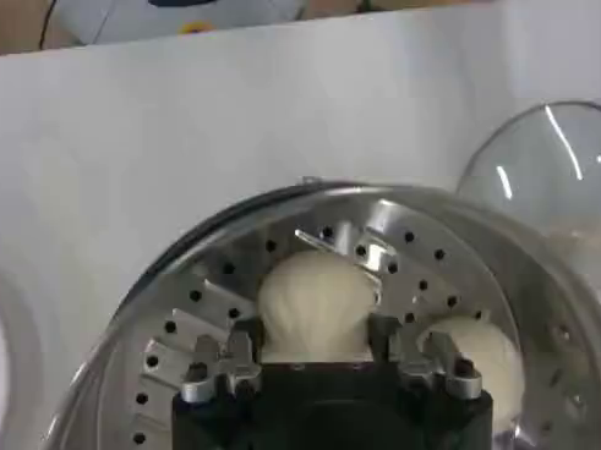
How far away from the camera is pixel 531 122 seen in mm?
441

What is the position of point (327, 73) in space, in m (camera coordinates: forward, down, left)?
(0.392, -0.148, -0.026)

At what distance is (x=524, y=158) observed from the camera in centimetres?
44.2

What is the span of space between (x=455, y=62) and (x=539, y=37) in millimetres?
107

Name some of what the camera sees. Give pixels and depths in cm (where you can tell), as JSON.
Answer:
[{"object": "perforated floor", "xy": [197, 324], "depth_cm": 23.1}, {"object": "baozi", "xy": [317, 303]}]

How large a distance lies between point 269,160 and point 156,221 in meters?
0.121

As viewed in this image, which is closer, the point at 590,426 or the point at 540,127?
the point at 590,426

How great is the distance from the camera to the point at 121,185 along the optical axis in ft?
1.174

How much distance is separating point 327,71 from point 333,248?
0.222 metres

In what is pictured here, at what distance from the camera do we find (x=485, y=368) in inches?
8.95

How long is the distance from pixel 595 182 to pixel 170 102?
1.567ft

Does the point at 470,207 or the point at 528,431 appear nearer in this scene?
the point at 470,207

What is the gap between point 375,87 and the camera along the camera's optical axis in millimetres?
404

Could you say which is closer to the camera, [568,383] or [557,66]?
[568,383]

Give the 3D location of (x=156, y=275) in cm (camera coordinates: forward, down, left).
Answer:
(19.0, 2.4, 6.9)

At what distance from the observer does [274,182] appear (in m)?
0.388

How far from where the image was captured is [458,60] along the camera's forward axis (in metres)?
0.421

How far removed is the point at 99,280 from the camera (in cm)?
35.9
